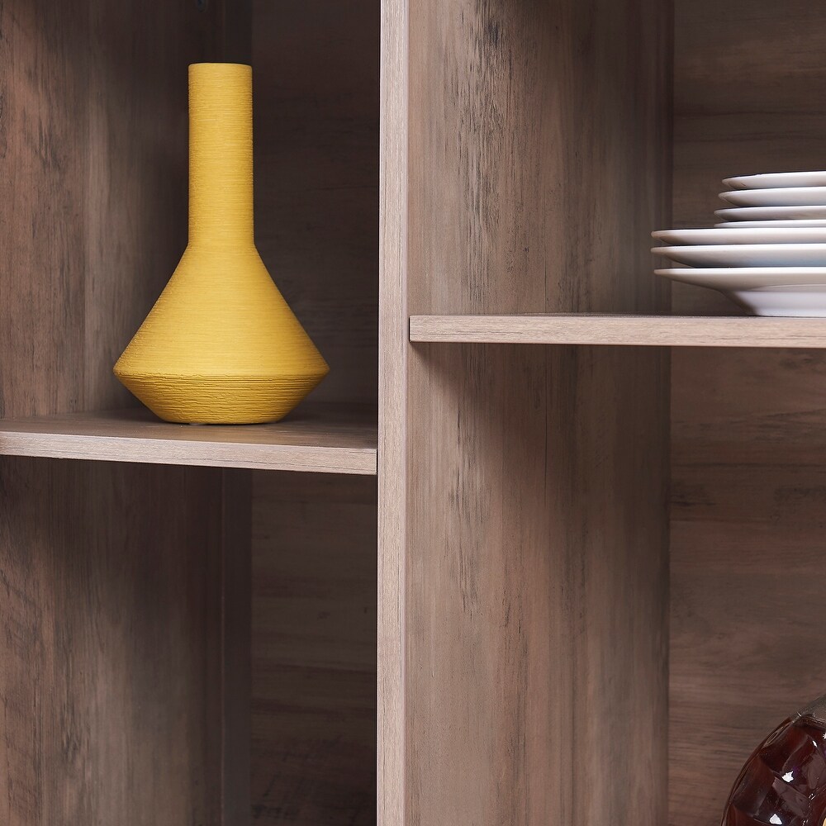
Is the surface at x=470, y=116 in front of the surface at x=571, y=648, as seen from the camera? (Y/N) Y
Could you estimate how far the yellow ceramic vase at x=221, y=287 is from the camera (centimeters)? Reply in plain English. It's about 111.4 centimeters away.
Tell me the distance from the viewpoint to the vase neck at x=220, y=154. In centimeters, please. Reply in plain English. Roughly 113.0 centimeters from the viewpoint.
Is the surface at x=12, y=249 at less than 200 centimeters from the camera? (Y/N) Y
